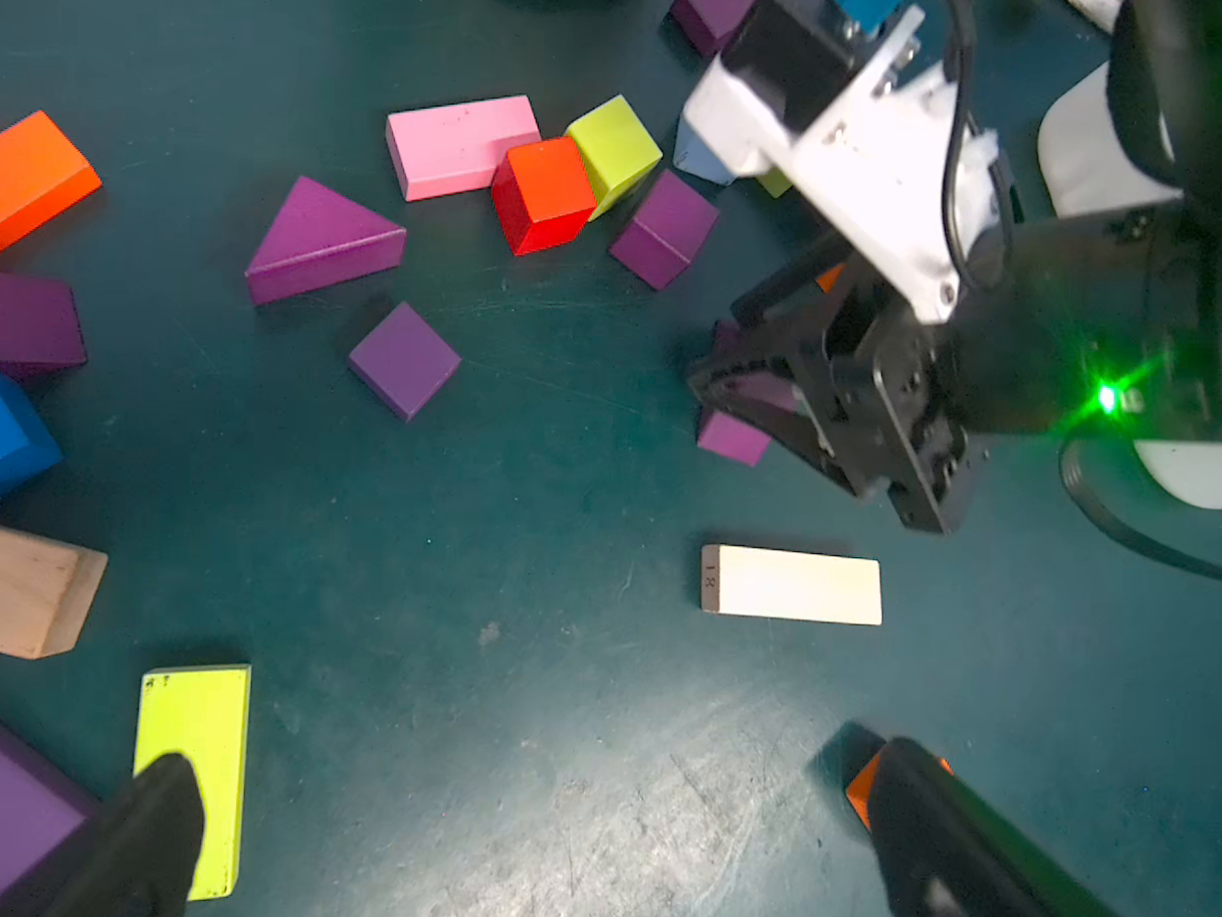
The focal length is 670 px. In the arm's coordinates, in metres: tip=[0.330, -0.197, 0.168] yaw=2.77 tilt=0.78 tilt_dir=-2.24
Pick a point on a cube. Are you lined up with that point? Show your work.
Cube: pixel (540, 187)
Spot straight below the gripper: (408, 654)
Gap right in the picture ~ 0.038 m
Gap up in the picture ~ 0.156 m
Picture right, in the arm's axes = (cos(yaw), sin(yaw)) = (cos(2.77), sin(2.77)) = (-0.932, 0.363)
Picture up, in the arm's axes = (-sin(yaw), cos(yaw)) = (-0.363, -0.932)
Move = gap right * picture right + gap up * picture up = 0.038 * (-0.932, 0.363) + 0.156 * (-0.363, -0.932) = (-0.092, -0.132) m
Goal = tip + move = (0.330, -0.197) + (-0.092, -0.132) = (0.238, -0.329) m
Distance to move = sqrt((-0.092)**2 + (-0.132)**2) = 0.161 m
Lined up (within 0.02 m)? 0.161 >= 0.02, so no
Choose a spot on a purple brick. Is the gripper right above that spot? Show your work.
Purple brick: pixel (406, 363)
Spot straight below the gripper: (408, 654)
Gap right in the picture ~ -0.008 m
Gap up in the picture ~ 0.094 m
Picture right, in the arm's axes = (cos(yaw), sin(yaw)) = (cos(2.77), sin(2.77)) = (-0.932, 0.363)
Picture up, in the arm's axes = (-sin(yaw), cos(yaw)) = (-0.363, -0.932)
Move = gap right * picture right + gap up * picture up = -0.008 * (-0.932, 0.363) + 0.094 * (-0.363, -0.932) = (-0.027, -0.091) m
Goal = tip + move = (0.330, -0.197) + (-0.027, -0.091) = (0.303, -0.288) m
Distance to move = sqrt((-0.027)**2 + (-0.091)**2) = 0.095 m
Lined up (within 0.02 m)? 0.095 >= 0.02, so no
